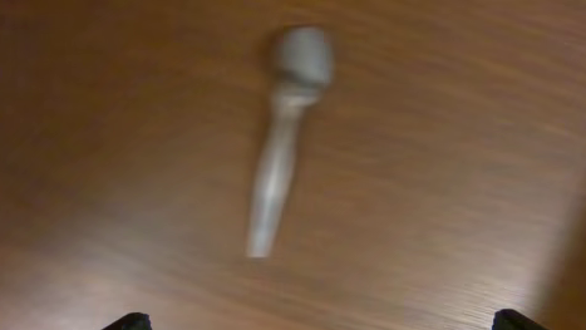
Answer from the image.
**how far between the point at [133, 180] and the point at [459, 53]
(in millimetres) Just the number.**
202

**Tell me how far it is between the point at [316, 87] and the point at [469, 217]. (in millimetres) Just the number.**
117

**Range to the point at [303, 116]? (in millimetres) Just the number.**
231

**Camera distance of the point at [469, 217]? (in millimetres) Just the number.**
232

